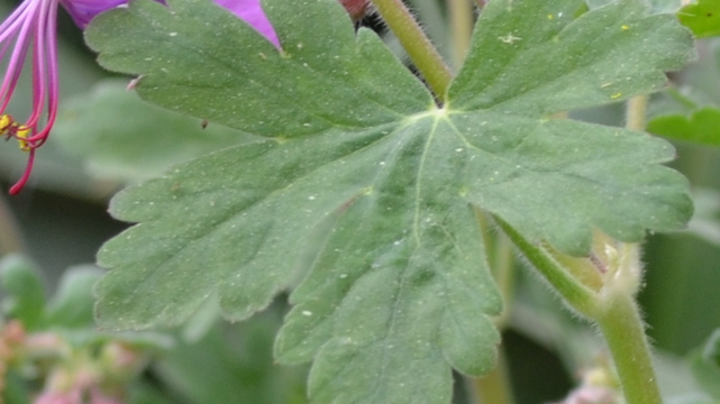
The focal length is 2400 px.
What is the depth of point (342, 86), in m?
0.254
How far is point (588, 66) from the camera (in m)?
0.251
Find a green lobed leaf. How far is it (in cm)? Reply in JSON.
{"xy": [384, 177], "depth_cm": 25.1}
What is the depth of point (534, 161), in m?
0.248
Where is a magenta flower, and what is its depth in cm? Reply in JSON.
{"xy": [26, 28], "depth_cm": 27.4}
